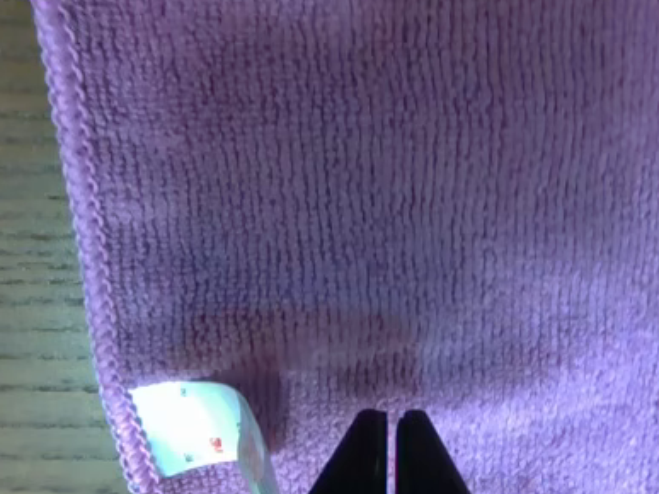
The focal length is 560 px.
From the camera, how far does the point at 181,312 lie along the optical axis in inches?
3.84

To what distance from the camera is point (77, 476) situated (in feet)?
0.377

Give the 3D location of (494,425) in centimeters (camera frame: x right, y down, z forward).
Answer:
(3.1, 3.3, 10.0)

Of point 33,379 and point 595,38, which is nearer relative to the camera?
point 595,38

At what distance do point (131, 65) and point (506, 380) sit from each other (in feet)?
0.268

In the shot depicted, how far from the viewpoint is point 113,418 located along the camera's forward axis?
0.342ft

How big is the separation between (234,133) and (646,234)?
73 millimetres

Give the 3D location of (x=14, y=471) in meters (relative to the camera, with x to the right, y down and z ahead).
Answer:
(-0.061, 0.044, 0.114)

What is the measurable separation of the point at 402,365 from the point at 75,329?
2.35 inches

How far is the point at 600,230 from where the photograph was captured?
9.2cm

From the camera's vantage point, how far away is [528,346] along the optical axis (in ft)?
0.315

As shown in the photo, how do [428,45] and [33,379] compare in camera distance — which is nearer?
[428,45]

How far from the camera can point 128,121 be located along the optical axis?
0.298 ft

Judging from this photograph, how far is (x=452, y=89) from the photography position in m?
0.087

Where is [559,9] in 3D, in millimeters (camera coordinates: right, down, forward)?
(37, -38, 84)

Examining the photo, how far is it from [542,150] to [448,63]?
0.021 m

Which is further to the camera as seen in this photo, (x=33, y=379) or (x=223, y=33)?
(x=33, y=379)

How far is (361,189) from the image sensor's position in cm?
9.1

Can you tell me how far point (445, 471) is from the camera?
0.070 metres

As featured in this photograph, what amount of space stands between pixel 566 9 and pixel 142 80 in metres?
0.068

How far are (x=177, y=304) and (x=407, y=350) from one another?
0.040 meters
